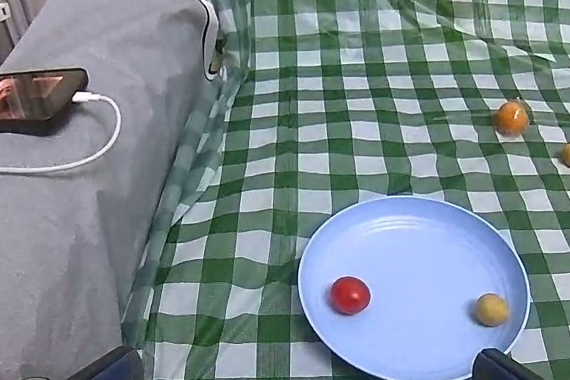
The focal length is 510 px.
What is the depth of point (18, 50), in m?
0.43
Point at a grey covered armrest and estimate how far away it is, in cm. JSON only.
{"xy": [52, 218], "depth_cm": 31.3}
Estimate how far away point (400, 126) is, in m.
0.58
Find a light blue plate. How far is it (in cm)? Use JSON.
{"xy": [414, 245], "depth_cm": 45.4}
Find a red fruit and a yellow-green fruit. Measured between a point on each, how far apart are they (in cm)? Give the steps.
Red fruit: at (351, 295), depth: about 39.8 cm
Yellow-green fruit: at (491, 308), depth: about 38.6 cm
Offset in the image plane: about 11.4 cm
Depth offset = 39.8 - 38.6 = 1.2 cm
Total distance = sqrt(offset in the image plane^2 + depth offset^2) = sqrt(11.4^2 + 1.2^2) = 11.5 cm
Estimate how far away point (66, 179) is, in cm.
33.2
